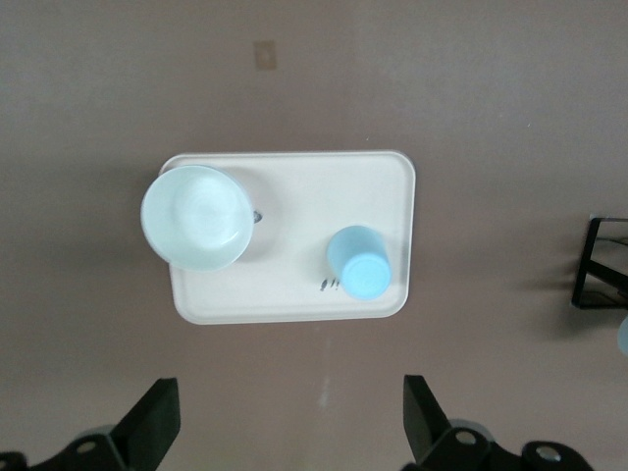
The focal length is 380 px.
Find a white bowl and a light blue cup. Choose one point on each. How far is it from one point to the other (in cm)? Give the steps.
White bowl: pixel (197, 210), depth ≈ 44.5 cm
Light blue cup: pixel (356, 250), depth ≈ 42.2 cm
Offset across the image ≈ 18.9 cm
Depth offset = 44.5 - 42.2 = 2.3 cm
Distance = sqrt(offset across the image^2 + depth offset^2) = sqrt(18.9^2 + 2.3^2) = 19.0 cm
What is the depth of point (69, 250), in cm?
46.9
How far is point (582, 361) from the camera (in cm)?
56.9
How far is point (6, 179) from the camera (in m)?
0.44
